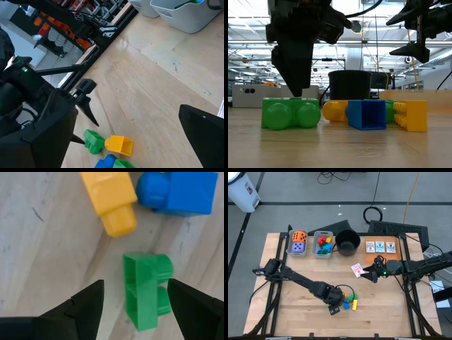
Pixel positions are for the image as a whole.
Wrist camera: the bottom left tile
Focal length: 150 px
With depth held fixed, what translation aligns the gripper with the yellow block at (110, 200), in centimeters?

1.8 cm to the left / 5.7 cm up

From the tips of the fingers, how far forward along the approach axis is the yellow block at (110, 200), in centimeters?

1.5 cm

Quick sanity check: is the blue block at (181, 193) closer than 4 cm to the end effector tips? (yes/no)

No

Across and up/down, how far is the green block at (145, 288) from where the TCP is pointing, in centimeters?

0.9 cm to the right / 1.0 cm down

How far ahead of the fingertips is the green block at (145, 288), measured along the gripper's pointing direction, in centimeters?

0.9 cm

